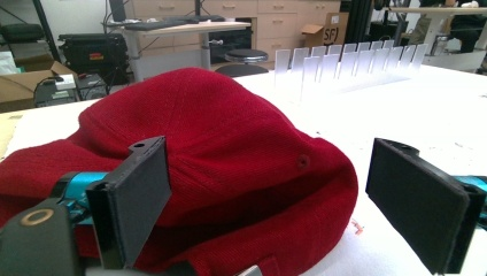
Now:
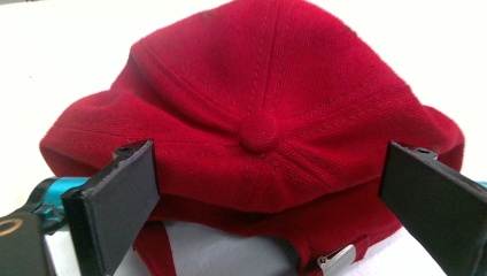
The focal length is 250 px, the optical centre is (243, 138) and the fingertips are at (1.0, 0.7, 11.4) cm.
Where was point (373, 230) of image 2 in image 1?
[278, 248]
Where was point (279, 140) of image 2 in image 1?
[170, 155]
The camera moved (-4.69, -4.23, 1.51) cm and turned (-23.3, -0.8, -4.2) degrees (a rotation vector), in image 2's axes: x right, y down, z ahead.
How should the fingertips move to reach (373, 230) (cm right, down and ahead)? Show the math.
In image 1: (278, 248)
Lens distortion: small
Without the rotation = (278, 248) rotated by (23.3, 0.8, 4.2) degrees = (275, 142)
Shift in x = 275 - 373 = -98 px
Pixels from centre = 275 - 243 = 32 px
Depth = (focal length * move right - pixels from centre * move ahead) / shift = (250 * (-4.69) - 32 * 1.51) / (-98) = (-1172.5 - 48.32) / (-98) = -1220.82 / (-98) = 12.5 cm
Right of the camera = (x - centre x) * depth / focal length = (373 - 243) * 12.5 / 250 = 6.5 cm
Down from the camera = (y - centre y) * depth / focal length = (230 - 138) * 12.5 / 250 = 4.6 cm
Offset = (right, down, depth) - fingertips = (6.5, 4.6, 12.5) - (1.0, 0.7, 11.4) = (5.5, 3.9, 1.1) cm
Would the fingertips close on that exact spot? no
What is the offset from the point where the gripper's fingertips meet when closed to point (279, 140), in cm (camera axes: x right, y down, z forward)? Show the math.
In image 1: (170, 155)
Lens distortion: small
Without the rotation = (170, 155) rotated by (23.3, 0.8, 4.2) degrees = (172, 44)
Shift in x = 172 - 279 = -107 px
Pixels from centre = 172 - 243 = -71 px
Depth = (focal length * move right - pixels from centre * move ahead) / shift = (250 * (-4.69) - (-71) * 1.51) / (-107) = (-1172.5 - (-107.21)) / (-107) = -1065.29 / (-107) = 10.0 cm
Right of the camera = (x - centre x) * depth / focal length = (279 - 243) * 10.0 / 250 = 1.4 cm
Down from the camera = (y - centre y) * depth / focal length = (140 - 138) * 10.0 / 250 = 0.1 cm
Offset = (right, down, depth) - fingertips = (1.4, 0.1, 10.0) - (1.0, 0.7, 11.4) = (0.4, -0.6, -1.4) cm
Would the fingertips close on that exact spot? maybe
